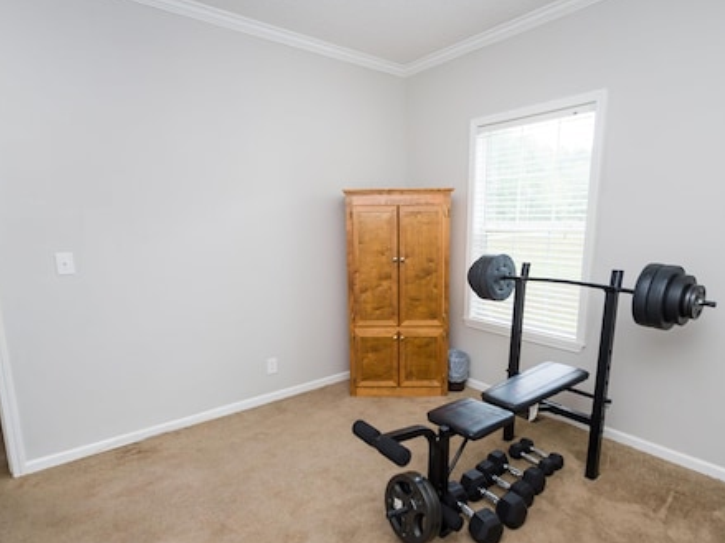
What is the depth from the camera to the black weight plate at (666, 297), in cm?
193.9
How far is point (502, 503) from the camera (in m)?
1.917
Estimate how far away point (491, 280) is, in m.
2.533
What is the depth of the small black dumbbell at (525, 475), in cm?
217.2
